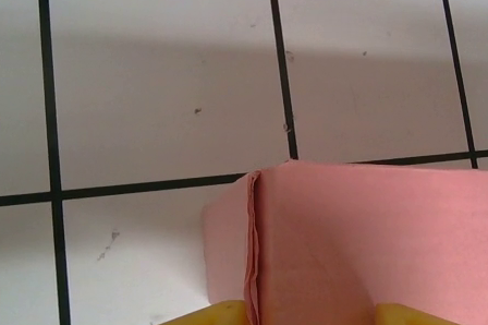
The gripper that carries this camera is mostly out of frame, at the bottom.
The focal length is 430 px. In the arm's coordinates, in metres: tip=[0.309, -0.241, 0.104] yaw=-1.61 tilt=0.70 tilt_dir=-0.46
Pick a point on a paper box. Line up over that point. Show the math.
Paper box: pixel (448, 275)
Going straight down, the gripper lands at: (310, 324)
Offset right in the picture ≈ 0.032 m
Offset up in the picture ≈ 0.010 m
Picture right, in the arm's axes = (cos(yaw), sin(yaw)) = (cos(-1.61), sin(-1.61)) = (-0.039, -0.999)
Picture up, in the arm's axes = (-sin(yaw), cos(yaw)) = (0.999, -0.039)
Move = offset right × picture right + offset up × picture up = 0.032 × (-0.039, -0.999) + 0.010 × (0.999, -0.039) = (0.009, -0.032) m
New position = tip + move = (0.309, -0.241) + (0.009, -0.032) = (0.318, -0.273) m
Length of the move = √(0.009² + (-0.032)²) = 0.033 m
Already lined up (within 0.02 m)? 0.033 ≥ 0.02, so no
